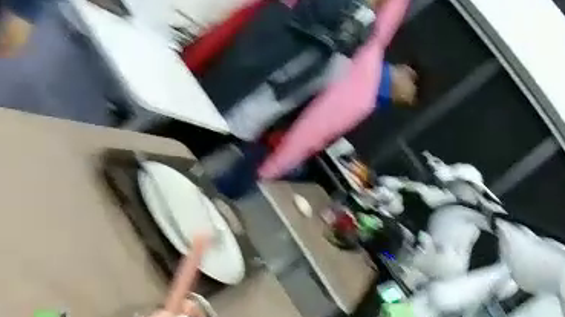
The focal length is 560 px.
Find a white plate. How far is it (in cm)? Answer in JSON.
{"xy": [175, 201], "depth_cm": 98.7}
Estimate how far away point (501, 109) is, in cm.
394.1
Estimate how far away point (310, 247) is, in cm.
212.7
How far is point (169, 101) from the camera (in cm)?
147.7
